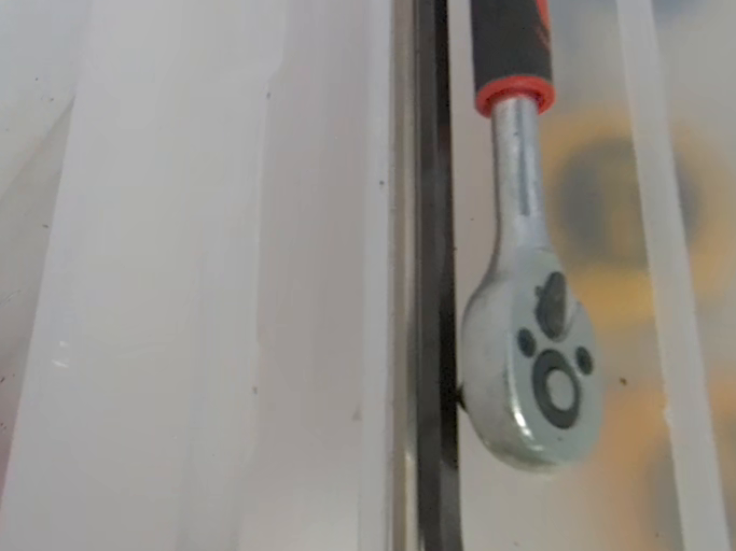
The spot at x=28, y=284 — depth? Reply in plain English.
Somewhere near 33.3 cm.
What's the depth to the spot at x=683, y=286? Reply in plain English.
Its depth is about 14.8 cm.
Could you work out the distance between the spot at x=447, y=137 and the spot at x=28, y=284? Reply in plain English.
Just about 25.4 cm.
